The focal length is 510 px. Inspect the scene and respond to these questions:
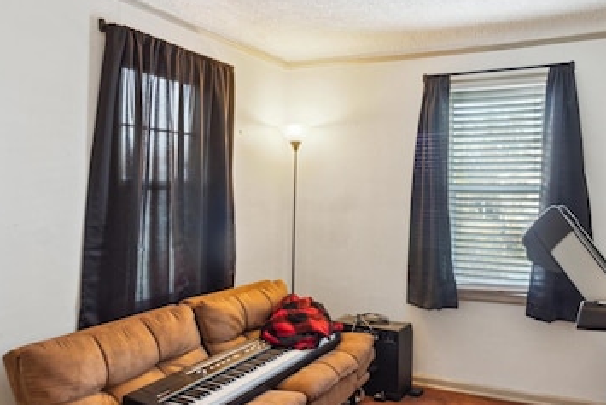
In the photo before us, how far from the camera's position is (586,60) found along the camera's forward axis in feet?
11.0

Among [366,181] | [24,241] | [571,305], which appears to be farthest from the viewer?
[366,181]

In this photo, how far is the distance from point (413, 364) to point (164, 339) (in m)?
2.04

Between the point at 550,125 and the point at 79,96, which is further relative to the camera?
the point at 550,125

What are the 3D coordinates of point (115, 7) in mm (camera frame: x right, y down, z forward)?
(-1037, -1089, 2947)

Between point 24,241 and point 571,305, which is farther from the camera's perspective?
point 571,305

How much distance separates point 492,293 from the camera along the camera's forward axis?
3601 millimetres

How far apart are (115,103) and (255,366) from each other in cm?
161

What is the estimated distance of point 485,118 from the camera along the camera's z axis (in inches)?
145

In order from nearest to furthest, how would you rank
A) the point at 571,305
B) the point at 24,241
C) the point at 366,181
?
1. the point at 24,241
2. the point at 571,305
3. the point at 366,181

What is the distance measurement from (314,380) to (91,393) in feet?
3.66

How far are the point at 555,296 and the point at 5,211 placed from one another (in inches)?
128

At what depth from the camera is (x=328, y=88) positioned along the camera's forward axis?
4.31 meters

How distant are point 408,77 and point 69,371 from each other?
305cm

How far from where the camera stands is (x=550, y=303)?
10.8 feet

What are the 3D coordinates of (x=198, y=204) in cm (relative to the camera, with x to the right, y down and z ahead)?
(-66, 1, 337)

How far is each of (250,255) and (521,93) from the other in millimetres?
2389

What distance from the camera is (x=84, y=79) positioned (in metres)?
2.77

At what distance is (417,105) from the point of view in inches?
155

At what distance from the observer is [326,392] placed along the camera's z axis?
113 inches

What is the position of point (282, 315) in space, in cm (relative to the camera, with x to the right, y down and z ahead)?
(-12, 74, 336)

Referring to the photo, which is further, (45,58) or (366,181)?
(366,181)

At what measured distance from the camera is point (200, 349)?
2996 millimetres
